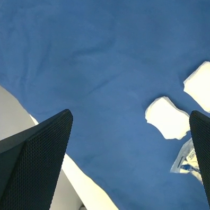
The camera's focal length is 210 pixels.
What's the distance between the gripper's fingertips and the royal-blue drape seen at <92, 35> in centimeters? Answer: 21.9 cm.
